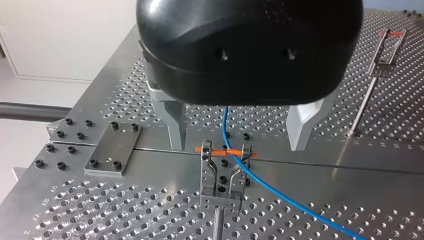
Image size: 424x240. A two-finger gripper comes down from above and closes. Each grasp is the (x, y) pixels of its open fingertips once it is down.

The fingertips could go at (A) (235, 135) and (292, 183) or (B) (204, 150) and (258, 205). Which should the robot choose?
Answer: B

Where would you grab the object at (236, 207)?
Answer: [[188, 177], [261, 182]]

